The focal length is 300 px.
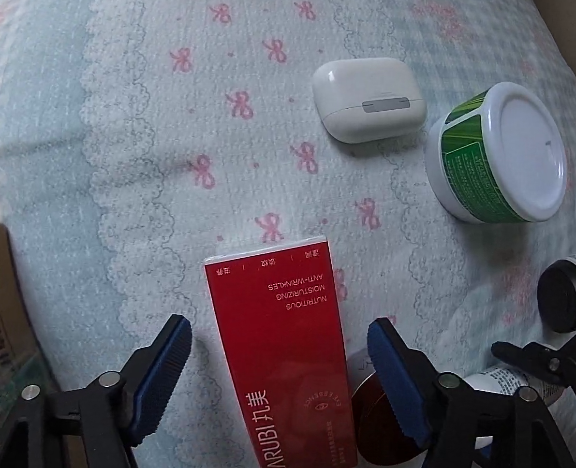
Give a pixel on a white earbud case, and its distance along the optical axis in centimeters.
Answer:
(368, 98), 12.4 centimeters

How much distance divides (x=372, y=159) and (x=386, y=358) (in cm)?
9.4

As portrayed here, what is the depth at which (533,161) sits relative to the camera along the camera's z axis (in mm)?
101

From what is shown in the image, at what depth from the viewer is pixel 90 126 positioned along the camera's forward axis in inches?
4.55

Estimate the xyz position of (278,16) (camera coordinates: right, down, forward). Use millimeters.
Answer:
(-4, -120, 133)

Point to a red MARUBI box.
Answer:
[281,359]

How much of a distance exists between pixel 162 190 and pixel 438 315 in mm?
155

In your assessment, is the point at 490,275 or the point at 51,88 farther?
the point at 490,275

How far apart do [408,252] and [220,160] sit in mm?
101

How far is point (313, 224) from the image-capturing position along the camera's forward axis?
13.5cm

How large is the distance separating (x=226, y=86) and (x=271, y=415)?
141mm

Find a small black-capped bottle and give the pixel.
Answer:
(571,292)

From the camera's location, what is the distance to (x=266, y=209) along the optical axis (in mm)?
132

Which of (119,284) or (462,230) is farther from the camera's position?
(462,230)

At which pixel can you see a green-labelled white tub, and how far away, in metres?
(498, 156), 0.097 metres

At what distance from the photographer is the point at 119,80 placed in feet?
0.388

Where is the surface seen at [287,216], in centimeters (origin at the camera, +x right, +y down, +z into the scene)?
(0.0, -0.8, 13.3)

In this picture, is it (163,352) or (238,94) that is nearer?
(163,352)

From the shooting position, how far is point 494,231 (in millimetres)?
152

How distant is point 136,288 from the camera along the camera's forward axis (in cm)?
12.2

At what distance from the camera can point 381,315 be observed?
14.0 cm
